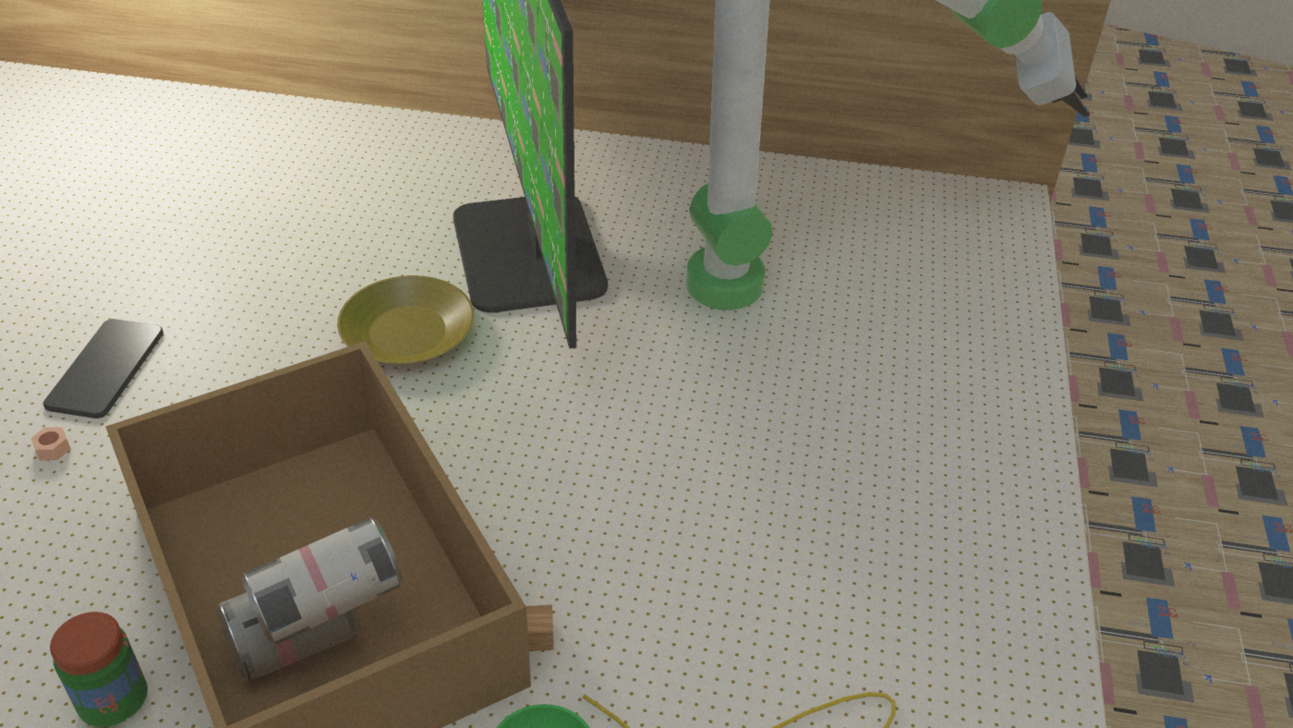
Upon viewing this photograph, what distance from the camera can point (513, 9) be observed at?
1383 mm

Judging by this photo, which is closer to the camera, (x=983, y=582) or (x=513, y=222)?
(x=983, y=582)

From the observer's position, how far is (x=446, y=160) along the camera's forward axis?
1763mm

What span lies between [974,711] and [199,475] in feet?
2.598

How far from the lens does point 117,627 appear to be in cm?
106.9

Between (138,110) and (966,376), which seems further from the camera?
(138,110)

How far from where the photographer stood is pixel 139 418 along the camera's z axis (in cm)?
121.5

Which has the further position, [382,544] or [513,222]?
[513,222]

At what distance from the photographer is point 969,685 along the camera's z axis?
1.162m

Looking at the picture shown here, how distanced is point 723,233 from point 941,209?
403 mm

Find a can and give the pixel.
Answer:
(322, 580)

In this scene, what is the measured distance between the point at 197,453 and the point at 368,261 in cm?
40.1

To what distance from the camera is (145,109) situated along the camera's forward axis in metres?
1.836

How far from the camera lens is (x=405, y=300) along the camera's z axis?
60.13 inches

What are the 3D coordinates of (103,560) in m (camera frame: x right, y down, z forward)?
(-0.531, 0.192, 1.238)

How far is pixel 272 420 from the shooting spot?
129.6 cm

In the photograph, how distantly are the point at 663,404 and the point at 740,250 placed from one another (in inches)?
8.32

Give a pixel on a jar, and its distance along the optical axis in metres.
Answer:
(98, 669), 1.052 metres

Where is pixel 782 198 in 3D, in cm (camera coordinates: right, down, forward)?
(18.5, -22.5, 171.9)
